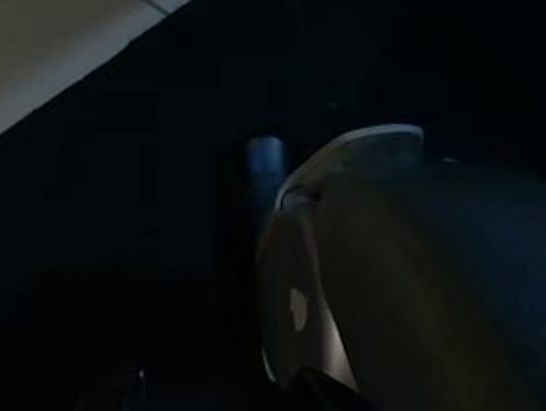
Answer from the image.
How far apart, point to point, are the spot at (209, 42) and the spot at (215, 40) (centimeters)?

0.5cm

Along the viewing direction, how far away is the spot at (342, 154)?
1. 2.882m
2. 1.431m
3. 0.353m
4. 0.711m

3. 0.353m

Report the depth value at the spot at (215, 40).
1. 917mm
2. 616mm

2. 616mm

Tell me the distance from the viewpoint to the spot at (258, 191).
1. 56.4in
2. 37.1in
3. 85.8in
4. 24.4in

4. 24.4in

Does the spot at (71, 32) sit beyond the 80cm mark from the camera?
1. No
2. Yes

1. No

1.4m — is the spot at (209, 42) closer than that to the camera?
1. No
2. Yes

2. Yes

